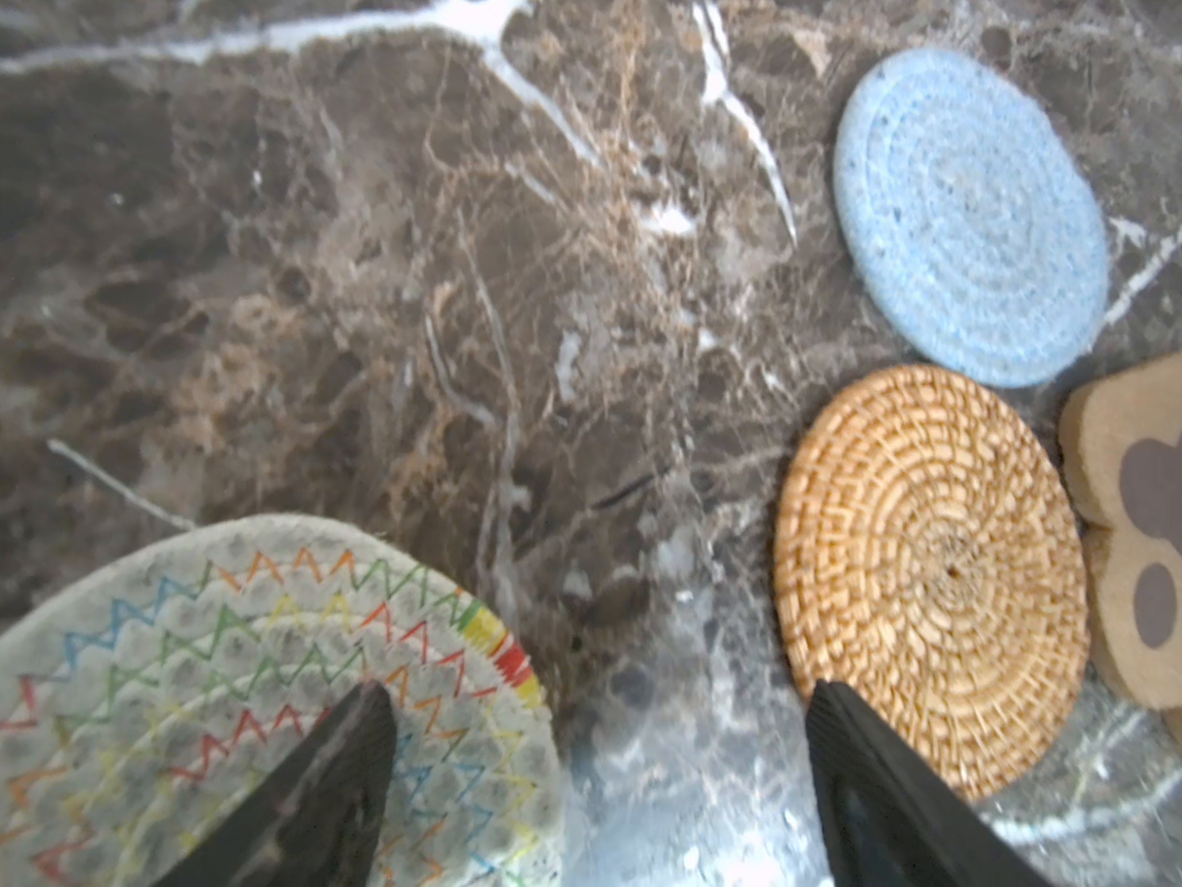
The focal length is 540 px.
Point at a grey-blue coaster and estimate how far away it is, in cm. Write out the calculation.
Location: (965, 200)
Opposite edges: (874, 68), (1059, 369)
Span in the image = √((1059 - 874)² + (369 - 68)²) = 353 px
Real span ≈ 10.5 cm
Distance from the camera = focal length · real span / span in the image = 540 · 10.5 / 353 = 16.1 cm
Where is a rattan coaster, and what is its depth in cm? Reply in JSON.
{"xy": [928, 577], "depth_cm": 14.2}
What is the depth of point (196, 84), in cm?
11.1
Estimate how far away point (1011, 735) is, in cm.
14.2
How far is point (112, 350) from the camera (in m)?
0.10
